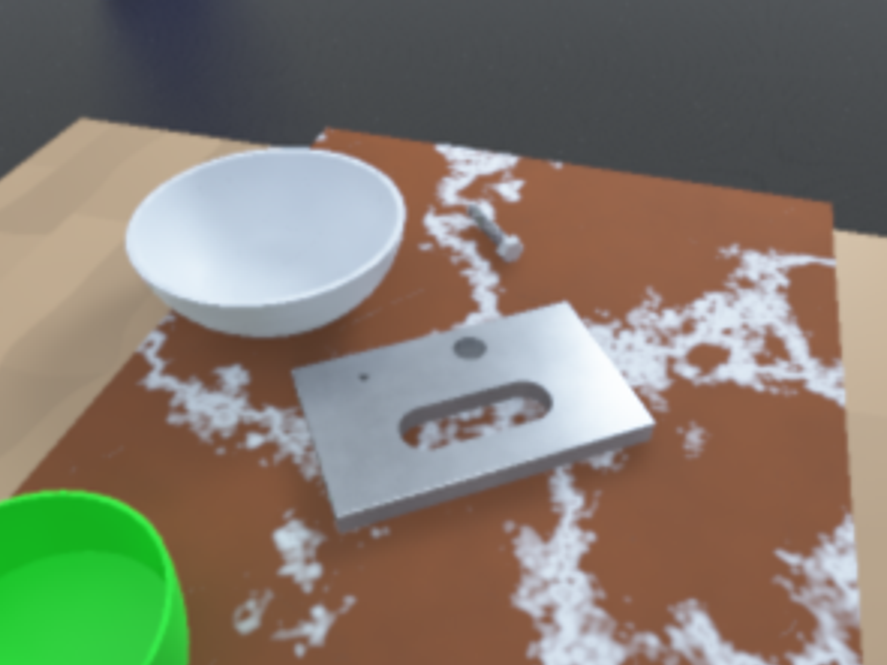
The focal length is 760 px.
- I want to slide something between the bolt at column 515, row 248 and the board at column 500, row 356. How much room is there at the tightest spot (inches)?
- about 2 inches
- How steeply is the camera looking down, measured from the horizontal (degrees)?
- about 42 degrees
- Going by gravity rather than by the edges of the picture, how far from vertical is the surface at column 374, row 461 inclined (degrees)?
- about 90 degrees
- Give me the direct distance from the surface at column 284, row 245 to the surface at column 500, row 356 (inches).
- about 6 inches
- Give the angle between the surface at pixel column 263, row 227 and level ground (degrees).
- about 41 degrees
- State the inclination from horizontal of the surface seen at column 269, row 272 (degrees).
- about 1 degree
